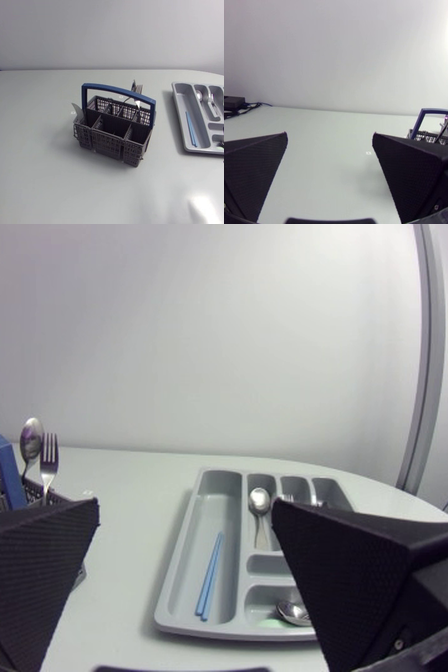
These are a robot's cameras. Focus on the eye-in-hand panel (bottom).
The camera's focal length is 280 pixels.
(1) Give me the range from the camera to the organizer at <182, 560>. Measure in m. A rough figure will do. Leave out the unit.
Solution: 0.34
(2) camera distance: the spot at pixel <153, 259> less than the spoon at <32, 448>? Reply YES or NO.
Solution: NO
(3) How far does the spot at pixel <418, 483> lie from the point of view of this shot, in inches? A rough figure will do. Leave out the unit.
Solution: 24
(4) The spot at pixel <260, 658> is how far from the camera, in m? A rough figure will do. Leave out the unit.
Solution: 0.23
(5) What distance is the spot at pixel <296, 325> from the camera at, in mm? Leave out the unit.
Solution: 716
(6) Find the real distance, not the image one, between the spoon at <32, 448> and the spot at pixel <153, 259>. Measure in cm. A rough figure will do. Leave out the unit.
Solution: 61
